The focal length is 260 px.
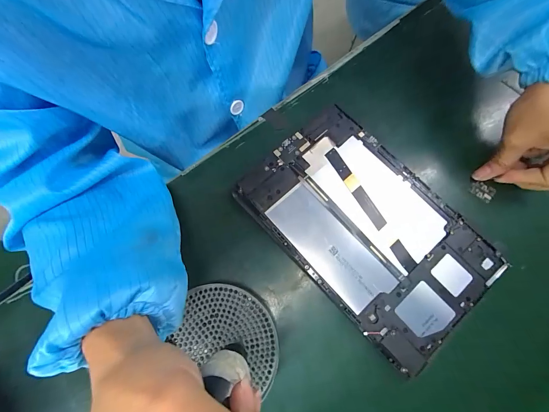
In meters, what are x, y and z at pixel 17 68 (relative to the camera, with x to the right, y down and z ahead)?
(-0.182, -0.097, 0.187)

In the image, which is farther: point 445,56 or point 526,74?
point 445,56

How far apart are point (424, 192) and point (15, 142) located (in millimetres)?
362

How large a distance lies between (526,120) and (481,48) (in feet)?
0.27

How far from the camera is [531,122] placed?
0.770ft

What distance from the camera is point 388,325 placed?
0.24 m

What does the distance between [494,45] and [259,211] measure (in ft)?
0.88

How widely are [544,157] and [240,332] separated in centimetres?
35.5

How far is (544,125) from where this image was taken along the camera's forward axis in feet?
0.75

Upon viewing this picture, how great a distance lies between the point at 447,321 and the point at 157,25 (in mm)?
348

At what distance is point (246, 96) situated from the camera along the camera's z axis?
33.2cm

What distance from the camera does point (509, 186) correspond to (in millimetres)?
280

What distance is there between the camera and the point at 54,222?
213 millimetres

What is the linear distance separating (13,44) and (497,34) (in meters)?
0.39

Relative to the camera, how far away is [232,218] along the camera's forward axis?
28.9 centimetres

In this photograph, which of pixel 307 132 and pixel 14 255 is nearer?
pixel 307 132

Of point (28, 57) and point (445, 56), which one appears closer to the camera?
point (28, 57)

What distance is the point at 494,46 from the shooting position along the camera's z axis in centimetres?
24.6

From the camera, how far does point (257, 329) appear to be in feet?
0.81

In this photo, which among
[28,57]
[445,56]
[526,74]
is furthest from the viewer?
[445,56]

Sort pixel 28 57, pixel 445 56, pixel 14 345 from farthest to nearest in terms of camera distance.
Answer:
pixel 445 56, pixel 14 345, pixel 28 57

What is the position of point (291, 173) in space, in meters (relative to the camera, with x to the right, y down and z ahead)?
(0.018, -0.034, 0.275)

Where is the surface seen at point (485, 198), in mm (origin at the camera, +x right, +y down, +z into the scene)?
(226, -8, 283)
